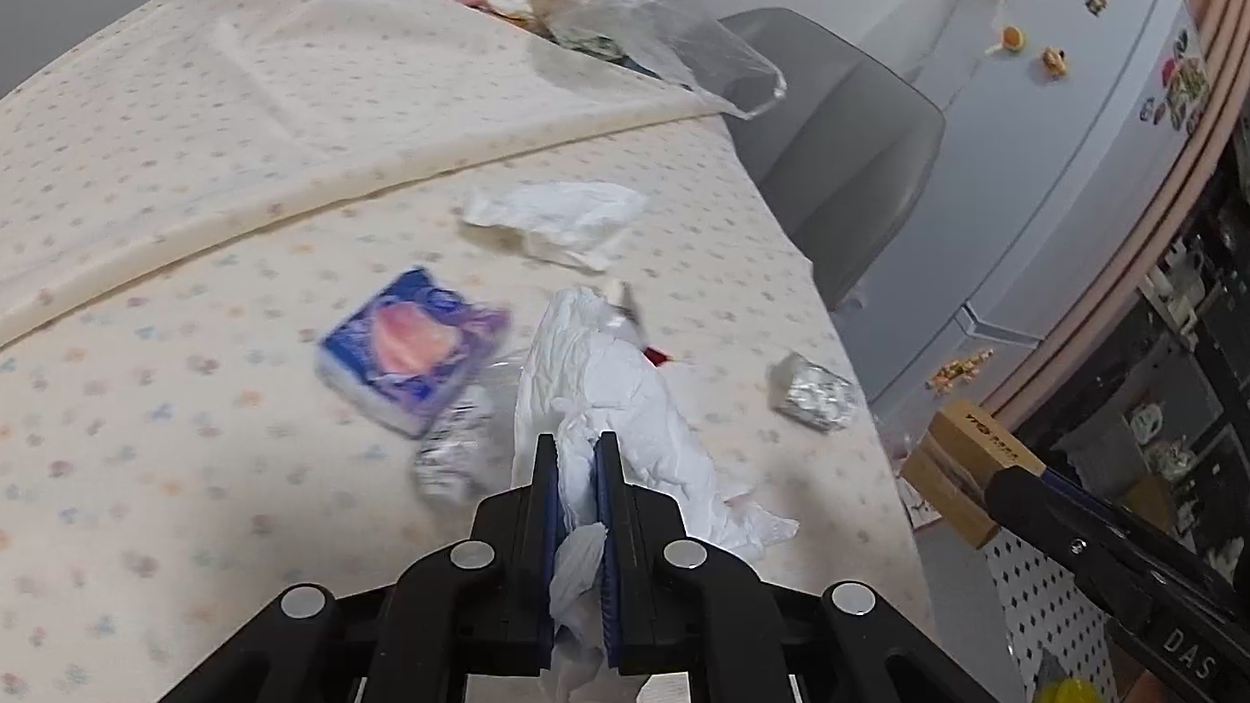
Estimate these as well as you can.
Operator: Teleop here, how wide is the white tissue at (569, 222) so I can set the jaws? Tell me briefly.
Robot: 4.2 centimetres or so.
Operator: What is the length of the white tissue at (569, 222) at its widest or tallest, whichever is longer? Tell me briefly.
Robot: 8.8 centimetres or so.
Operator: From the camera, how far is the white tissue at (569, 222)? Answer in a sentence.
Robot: It's roughly 28.5 centimetres from the lens.
